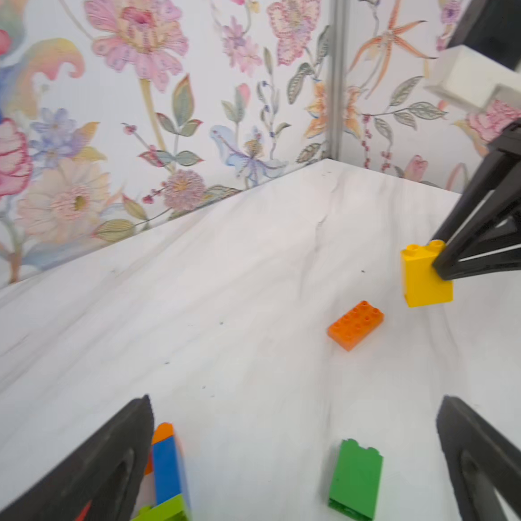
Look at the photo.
> Forward distance along the approach axis, fingertips to the green brick @ <355, 484>, in cm?
Approximately 5.4 cm.
> Should the TCP slide left or right to align with the green brick @ <355, 484>?
Right.
> Up or down, going by the wrist camera, to point the end effector at the green brick @ <355, 484>?
Down.
